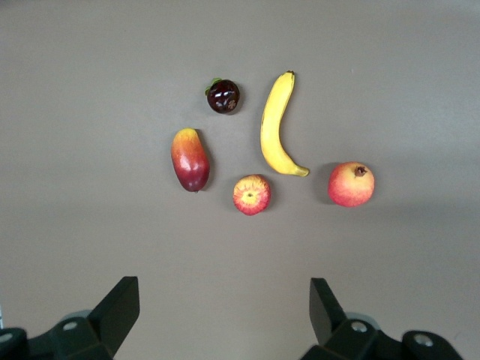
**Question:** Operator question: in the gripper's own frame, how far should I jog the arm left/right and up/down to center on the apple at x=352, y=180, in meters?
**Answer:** 0.191 m to the right / 0.039 m up

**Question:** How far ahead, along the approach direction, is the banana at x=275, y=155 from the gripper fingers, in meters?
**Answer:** 0.371 m

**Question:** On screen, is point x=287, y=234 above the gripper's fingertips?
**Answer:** Yes

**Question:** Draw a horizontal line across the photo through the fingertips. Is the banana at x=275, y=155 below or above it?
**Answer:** Above

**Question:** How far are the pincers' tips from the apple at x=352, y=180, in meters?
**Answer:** 0.372 m

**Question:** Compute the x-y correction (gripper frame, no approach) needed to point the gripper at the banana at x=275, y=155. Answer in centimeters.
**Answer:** 7.0 cm to the right / 8.0 cm up

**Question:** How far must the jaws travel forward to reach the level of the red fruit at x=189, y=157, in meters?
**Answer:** 0.381 m

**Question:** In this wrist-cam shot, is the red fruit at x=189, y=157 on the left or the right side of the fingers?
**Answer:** Left

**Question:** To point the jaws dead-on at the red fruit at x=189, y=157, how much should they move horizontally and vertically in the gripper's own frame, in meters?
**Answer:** 0.088 m to the left / 0.077 m up

